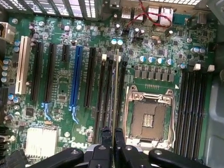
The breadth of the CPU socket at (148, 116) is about 7.8 centimeters.
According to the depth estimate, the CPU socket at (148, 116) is 25.7 centimeters from the camera.
